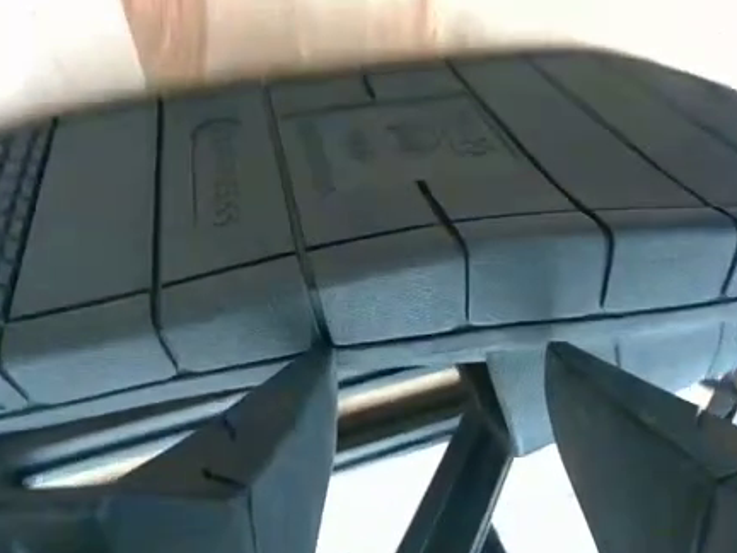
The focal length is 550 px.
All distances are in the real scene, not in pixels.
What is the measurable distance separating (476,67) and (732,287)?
0.095 metres

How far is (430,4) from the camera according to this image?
0.545 feet

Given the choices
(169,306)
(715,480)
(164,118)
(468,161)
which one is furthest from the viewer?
(164,118)

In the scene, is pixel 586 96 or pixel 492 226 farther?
pixel 586 96

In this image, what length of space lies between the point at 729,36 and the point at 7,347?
0.247 meters

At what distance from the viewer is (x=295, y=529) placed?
0.248 ft

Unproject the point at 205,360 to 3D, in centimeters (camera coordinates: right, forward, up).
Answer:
(-3.1, 10.9, -1.6)

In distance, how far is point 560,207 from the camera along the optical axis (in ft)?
0.380

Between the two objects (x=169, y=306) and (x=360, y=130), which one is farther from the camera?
(x=360, y=130)

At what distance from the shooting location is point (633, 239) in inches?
4.40

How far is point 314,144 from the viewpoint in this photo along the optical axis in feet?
0.451

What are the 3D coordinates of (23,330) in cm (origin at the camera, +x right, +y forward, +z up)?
(-6.4, 10.6, -1.0)

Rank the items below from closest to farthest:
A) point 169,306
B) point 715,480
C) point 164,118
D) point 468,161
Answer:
point 715,480, point 169,306, point 468,161, point 164,118

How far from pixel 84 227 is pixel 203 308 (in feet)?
0.129

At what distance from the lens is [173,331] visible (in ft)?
0.341

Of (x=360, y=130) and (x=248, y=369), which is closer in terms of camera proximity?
(x=248, y=369)

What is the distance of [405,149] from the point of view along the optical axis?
134 millimetres

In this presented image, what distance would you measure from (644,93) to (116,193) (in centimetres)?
14.5

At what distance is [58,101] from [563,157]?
0.446ft

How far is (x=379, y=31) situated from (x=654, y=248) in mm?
104

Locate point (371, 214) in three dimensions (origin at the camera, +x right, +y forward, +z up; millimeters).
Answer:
(1, 117, 13)

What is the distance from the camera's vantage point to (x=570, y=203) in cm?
11.7

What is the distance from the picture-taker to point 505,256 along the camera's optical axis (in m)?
0.109
